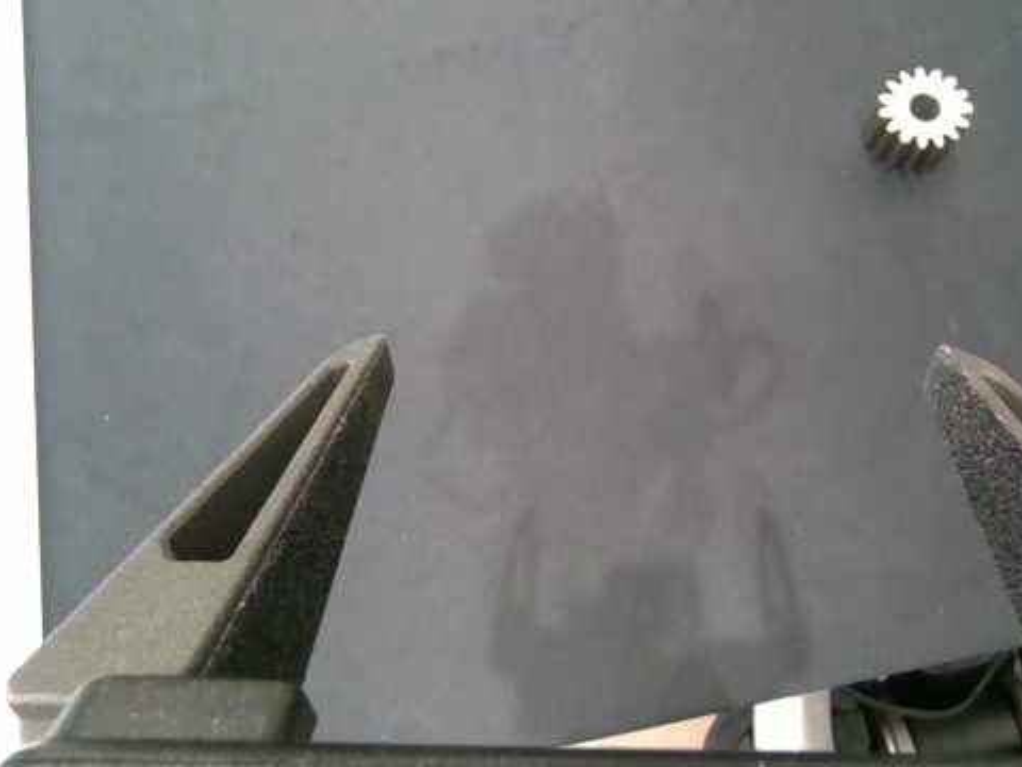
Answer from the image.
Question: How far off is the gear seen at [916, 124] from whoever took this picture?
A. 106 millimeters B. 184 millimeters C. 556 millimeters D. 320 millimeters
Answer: D

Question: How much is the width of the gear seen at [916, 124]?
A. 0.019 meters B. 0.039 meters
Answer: B

